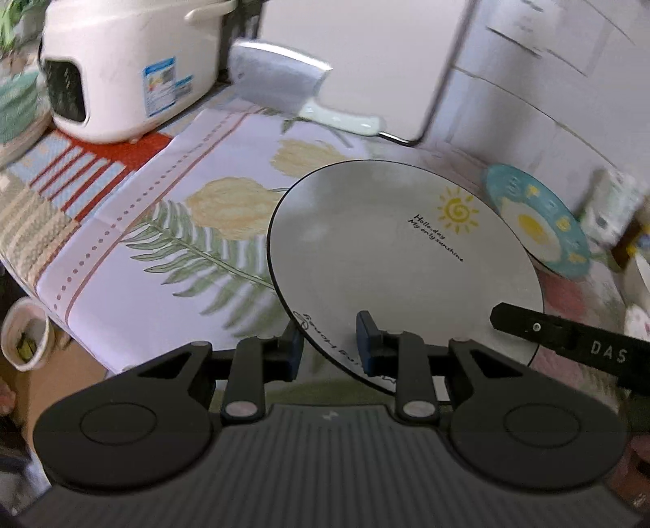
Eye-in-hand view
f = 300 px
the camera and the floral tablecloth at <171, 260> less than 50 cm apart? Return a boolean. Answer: True
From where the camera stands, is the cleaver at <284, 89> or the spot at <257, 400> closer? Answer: The spot at <257, 400>
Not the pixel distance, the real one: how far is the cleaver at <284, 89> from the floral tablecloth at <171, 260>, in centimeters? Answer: 29.3 cm
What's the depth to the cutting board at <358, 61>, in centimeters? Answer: 34.9 cm
